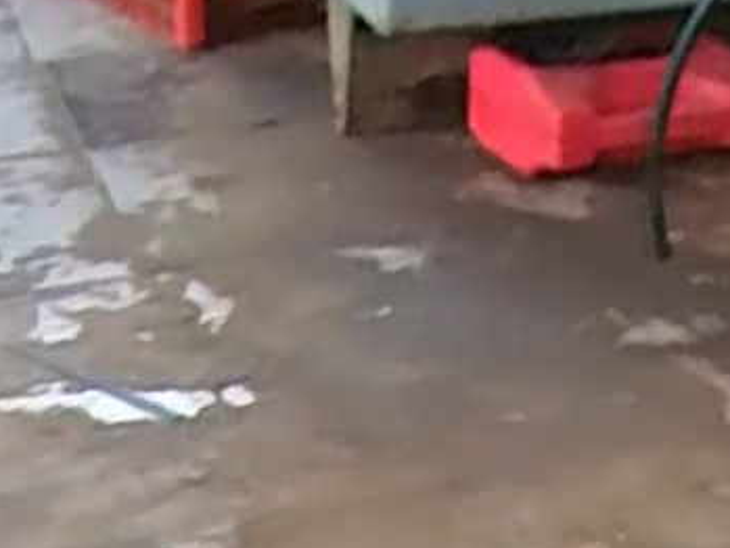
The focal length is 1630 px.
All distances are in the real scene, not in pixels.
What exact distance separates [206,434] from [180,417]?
0.092 feet

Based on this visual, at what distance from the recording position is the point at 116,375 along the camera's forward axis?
116.9 cm

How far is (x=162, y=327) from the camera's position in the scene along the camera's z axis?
4.040 ft

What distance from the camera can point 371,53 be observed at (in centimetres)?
135.3

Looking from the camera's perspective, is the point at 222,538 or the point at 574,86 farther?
the point at 574,86

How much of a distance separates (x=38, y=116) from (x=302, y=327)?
0.416 metres

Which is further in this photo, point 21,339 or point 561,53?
point 561,53

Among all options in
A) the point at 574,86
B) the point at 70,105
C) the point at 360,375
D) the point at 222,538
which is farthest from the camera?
the point at 70,105

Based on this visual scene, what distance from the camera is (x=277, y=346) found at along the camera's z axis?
120.6cm

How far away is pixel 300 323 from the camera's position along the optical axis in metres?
1.233

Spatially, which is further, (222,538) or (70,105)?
(70,105)

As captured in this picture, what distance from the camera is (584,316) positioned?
1.226m

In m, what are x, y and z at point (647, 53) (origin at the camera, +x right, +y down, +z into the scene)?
(0.234, -0.184, 1.368)

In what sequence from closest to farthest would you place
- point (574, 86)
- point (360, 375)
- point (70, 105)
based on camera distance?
point (360, 375), point (574, 86), point (70, 105)

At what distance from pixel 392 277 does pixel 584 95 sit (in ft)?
0.693

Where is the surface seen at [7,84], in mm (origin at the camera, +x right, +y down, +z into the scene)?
(-348, -184, 1566)

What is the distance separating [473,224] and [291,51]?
0.347m

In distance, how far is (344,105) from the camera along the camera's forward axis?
4.712ft

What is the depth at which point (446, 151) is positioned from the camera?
56.05 inches

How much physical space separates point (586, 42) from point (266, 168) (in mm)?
299

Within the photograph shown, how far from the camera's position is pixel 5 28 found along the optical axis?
5.233 feet

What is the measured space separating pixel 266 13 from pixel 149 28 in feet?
0.439

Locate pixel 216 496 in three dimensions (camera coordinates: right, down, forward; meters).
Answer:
(-0.097, 0.145, 1.057)
